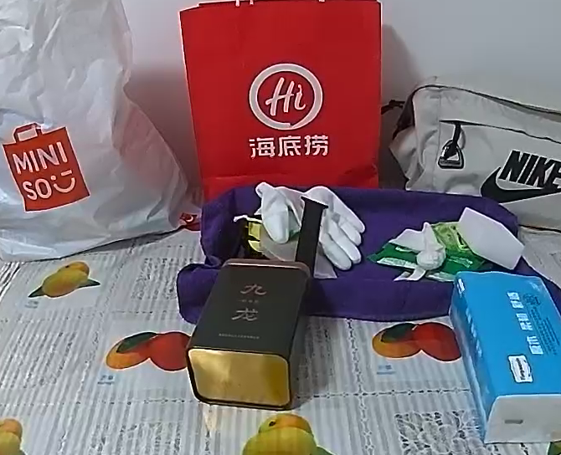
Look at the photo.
the point at 9,428 z distance from camera (centimeters):
38
the point at 109,446 range from camera (centimeters):
36
depth of the point at 380,370 (centimeters):
42
nearest pick (the point at 386,362, the point at 158,183):
point at 386,362
the point at 331,370 camera range (centimeters):
42
